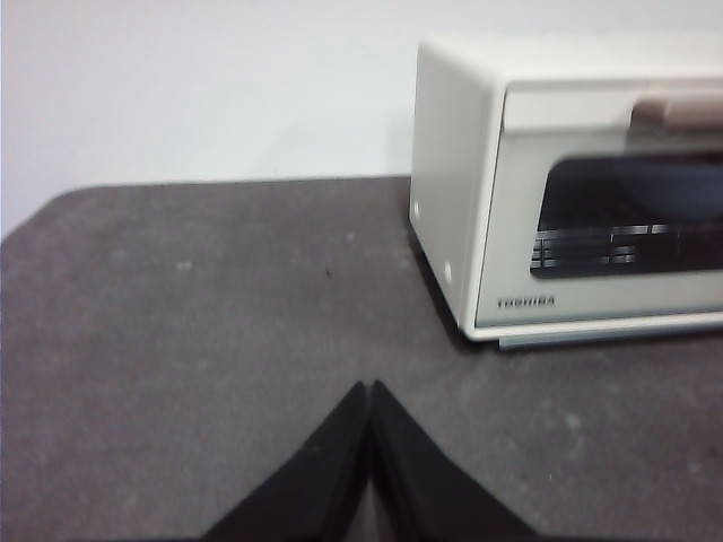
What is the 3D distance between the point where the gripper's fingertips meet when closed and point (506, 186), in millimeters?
214

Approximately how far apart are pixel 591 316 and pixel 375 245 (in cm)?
24.3

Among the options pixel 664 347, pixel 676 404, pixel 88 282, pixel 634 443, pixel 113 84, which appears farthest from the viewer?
pixel 113 84

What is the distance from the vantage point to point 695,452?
1.014ft

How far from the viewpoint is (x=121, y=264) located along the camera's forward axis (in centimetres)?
51.1

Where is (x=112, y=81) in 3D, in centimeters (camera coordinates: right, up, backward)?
(-32.0, 23.6, -64.2)

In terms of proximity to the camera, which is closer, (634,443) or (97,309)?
(634,443)

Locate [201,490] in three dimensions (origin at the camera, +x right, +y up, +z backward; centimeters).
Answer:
(-9.3, -12.1, -28.6)

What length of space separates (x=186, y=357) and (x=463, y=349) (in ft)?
0.69

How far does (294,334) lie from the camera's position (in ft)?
1.34

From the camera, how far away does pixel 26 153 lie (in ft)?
2.20

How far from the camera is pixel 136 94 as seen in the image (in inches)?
25.63

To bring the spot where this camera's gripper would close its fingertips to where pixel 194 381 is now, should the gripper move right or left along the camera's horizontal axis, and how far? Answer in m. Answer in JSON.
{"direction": "left", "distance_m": 0.124}

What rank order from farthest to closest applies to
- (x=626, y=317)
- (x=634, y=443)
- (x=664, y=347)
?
1. (x=664, y=347)
2. (x=626, y=317)
3. (x=634, y=443)

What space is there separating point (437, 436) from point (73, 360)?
27.1 centimetres

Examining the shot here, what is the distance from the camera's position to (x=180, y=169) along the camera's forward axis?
0.70m

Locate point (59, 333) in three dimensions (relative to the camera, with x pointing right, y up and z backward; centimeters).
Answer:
(-24.8, -5.0, -41.2)

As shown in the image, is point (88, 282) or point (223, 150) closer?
point (88, 282)

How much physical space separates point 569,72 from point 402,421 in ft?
0.80

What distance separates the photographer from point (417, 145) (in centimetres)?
46.2

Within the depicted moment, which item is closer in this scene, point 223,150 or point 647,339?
point 647,339

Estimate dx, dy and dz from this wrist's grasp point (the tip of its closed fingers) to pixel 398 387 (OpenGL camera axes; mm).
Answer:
(19, -51, -233)

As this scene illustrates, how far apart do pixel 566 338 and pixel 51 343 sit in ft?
1.29

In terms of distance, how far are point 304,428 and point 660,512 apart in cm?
20.5

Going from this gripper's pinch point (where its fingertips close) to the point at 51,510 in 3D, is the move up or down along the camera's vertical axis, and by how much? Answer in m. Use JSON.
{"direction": "down", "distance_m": 0.098}

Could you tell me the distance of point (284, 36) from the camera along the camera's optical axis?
25.07 inches

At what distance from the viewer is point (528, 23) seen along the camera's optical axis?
0.66 meters
